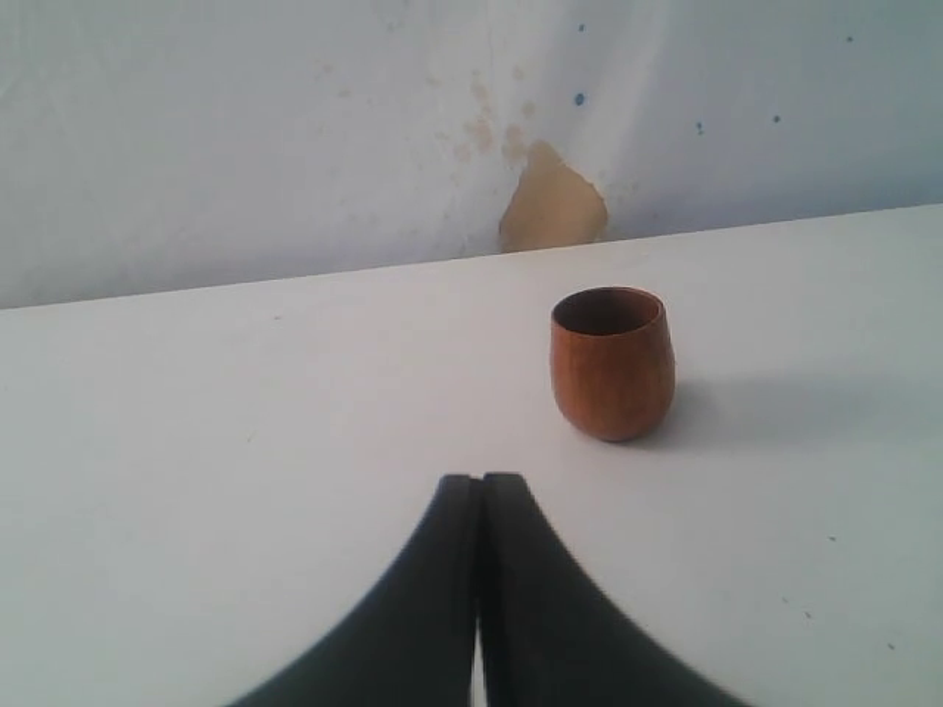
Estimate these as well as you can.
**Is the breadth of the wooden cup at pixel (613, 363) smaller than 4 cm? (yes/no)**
no

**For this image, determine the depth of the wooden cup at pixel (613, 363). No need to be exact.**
roughly 41 cm

